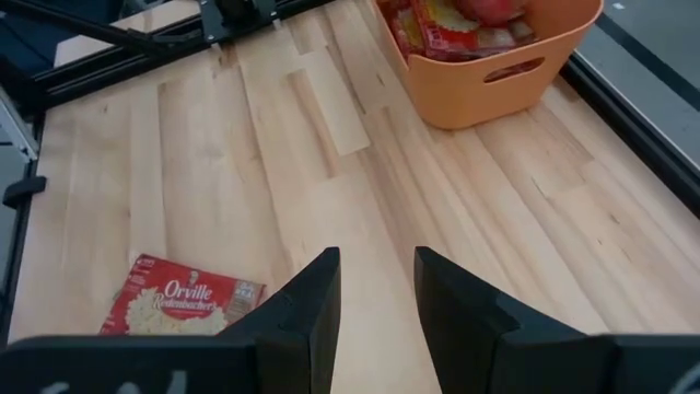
**State which side of the image the popcorn bag at x=178, y=300 should be moved toward to align with the gripper.**
right

**Along the image's horizontal axis, which side of the basket at x=457, y=102 do the jaws fall on?**
left

**Using the popcorn bag at x=178, y=300 as the anchor, which vertical direction in the image is the basket at x=457, y=102? Answer up or down.**
up

